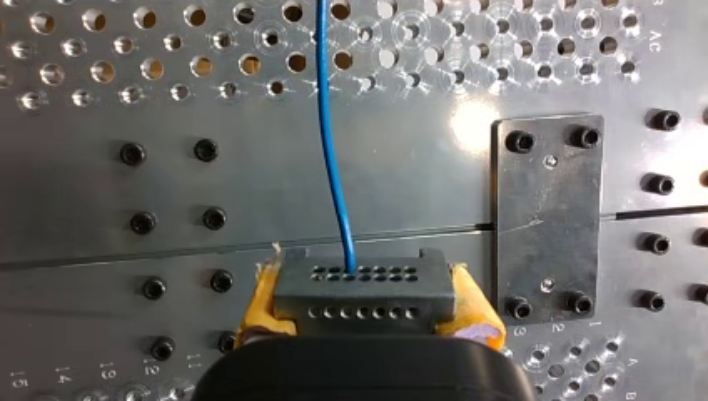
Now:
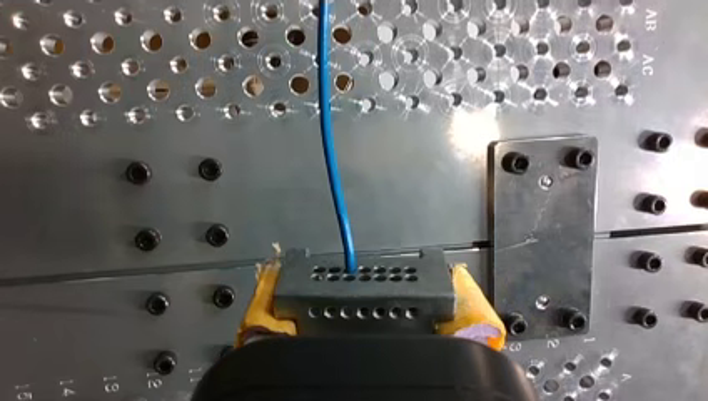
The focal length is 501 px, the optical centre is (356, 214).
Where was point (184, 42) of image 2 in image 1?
[178, 19]
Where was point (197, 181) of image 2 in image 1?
[193, 162]
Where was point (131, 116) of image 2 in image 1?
[124, 95]
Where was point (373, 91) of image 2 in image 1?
[372, 68]
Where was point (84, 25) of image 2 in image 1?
[75, 3]
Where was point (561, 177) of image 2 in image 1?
[567, 157]
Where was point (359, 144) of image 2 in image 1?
[359, 124]
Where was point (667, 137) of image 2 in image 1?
[675, 116]
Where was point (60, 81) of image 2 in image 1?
[52, 59]
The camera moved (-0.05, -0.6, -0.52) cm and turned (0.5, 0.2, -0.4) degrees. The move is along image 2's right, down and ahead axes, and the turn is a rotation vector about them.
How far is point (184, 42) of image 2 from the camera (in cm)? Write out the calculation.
Match in image 1: (178, 19)
Lens distortion: small
Without the rotation = (178, 19) rotated by (-0.5, -0.2, 0.4) degrees = (178, 23)
Disparity in y = 23 - 42 = -19 px
Pixels from centre = 23 - 214 = -191 px
Depth = (focal length * move down - pixels from centre * move ahead) / disparity = (501 * (-0.6) - (-191) * (-0.52)) / (-19) = (-300.6 - 99.32) / (-19) = -399.92 / (-19) = 21.0 cm
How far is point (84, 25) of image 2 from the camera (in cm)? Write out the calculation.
Match in image 1: (75, 3)
Lens distortion: small
Without the rotation = (75, 3) rotated by (-0.5, -0.2, 0.4) degrees = (75, 6)
Disparity in y = 6 - 25 = -19 px
Pixels from centre = 6 - 214 = -208 px
Depth = (focal length * move down - pixels from centre * move ahead) / disparity = (501 * (-0.6) - (-208) * (-0.52)) / (-19) = (-300.6 - 108.16) / (-19) = -408.76 / (-19) = 21.5 cm
